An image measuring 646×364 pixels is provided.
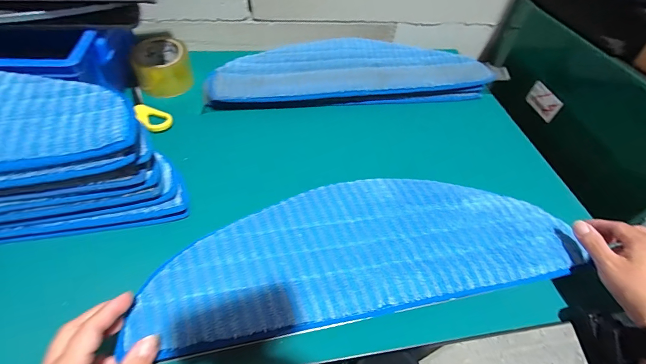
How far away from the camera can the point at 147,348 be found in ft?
0.840

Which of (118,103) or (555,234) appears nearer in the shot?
(118,103)

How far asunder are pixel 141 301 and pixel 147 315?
1.7 cm

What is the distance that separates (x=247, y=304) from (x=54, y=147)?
9.27 inches

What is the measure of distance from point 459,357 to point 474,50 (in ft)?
2.946

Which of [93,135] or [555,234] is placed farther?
[555,234]

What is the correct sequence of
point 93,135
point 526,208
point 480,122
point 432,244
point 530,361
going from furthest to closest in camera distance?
point 530,361, point 480,122, point 526,208, point 432,244, point 93,135

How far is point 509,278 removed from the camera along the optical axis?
355 mm

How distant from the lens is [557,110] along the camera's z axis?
1.929ft

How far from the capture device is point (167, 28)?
2.023 feet

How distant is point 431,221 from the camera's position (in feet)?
1.286

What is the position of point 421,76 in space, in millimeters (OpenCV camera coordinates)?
(184, -196, 600)

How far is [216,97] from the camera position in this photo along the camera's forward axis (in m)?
0.520

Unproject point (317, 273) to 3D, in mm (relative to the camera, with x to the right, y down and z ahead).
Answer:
(-5, 95, 336)

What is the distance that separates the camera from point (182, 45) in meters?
0.569

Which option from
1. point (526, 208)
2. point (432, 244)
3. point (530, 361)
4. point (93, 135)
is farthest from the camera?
point (530, 361)

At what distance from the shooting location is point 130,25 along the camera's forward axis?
1.513ft

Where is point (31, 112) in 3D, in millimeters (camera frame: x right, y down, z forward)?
(-293, -70, 323)

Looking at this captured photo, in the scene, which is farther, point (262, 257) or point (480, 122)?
point (480, 122)

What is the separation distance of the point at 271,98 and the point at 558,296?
0.487 m

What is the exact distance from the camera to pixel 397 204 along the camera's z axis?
402 mm

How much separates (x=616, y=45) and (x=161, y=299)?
28.76 inches

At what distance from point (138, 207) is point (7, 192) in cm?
11.5
